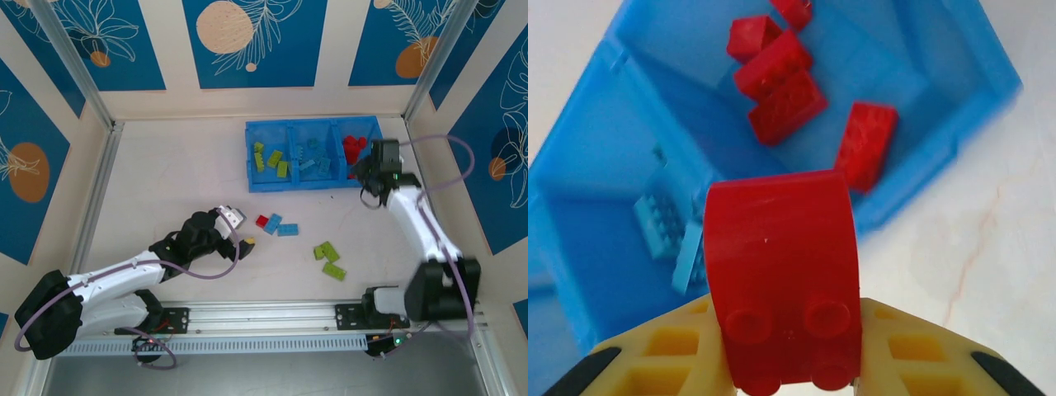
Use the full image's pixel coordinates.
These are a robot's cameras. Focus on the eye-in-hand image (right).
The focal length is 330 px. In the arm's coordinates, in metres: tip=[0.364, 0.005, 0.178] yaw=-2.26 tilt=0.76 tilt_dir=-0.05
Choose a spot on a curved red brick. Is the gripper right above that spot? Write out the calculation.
Curved red brick: at (780, 273)
Where the gripper would land: (902, 267)
Error right in the picture ~ 0.013 m, ignoring height (the point only appears left of the landing spot because of the viewpoint)
Error up in the picture ~ 0.014 m
Picture right, in the arm's axes = (cos(yaw), sin(yaw)) = (cos(-2.26), sin(-2.26)) = (-0.636, -0.772)
Picture up, in the arm's axes = (-sin(yaw), cos(yaw)) = (0.772, -0.636)
Move = error right * picture right + error up * picture up = 0.013 * (-0.636, -0.772) + 0.014 * (0.772, -0.636) = (0.003, -0.019) m
Target = tip + move = (0.364, 0.005) + (0.003, -0.019) = (0.367, -0.014) m
Length of the move = sqrt(0.003**2 + (-0.019)**2) = 0.019 m
Lined up (within 0.02 m)? 0.019 < 0.02, so yes
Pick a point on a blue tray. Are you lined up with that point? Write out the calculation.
Blue tray: at (960, 108)
Where the gripper would land: (902, 267)
Error right in the picture ~ 0.044 m
Error up in the picture ~ 0.092 m
Picture right, in the arm's axes = (cos(yaw), sin(yaw)) = (cos(-2.26), sin(-2.26)) = (-0.636, -0.772)
Picture up, in the arm's axes = (-sin(yaw), cos(yaw)) = (0.772, -0.636)
Move = error right * picture right + error up * picture up = 0.044 * (-0.636, -0.772) + 0.092 * (0.772, -0.636) = (0.043, -0.092) m
Target = tip + move = (0.364, 0.005) + (0.043, -0.092) = (0.407, -0.087) m
Length of the move = sqrt(0.043**2 + (-0.092)**2) = 0.102 m
Lined up (within 0.02 m)? 0.102 >= 0.02, so no
